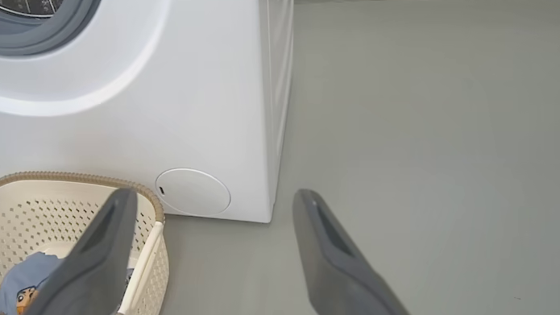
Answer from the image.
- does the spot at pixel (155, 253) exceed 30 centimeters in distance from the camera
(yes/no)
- yes
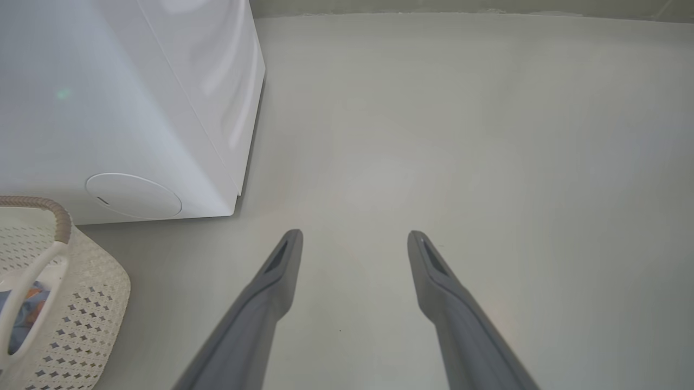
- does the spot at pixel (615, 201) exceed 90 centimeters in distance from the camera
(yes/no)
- no
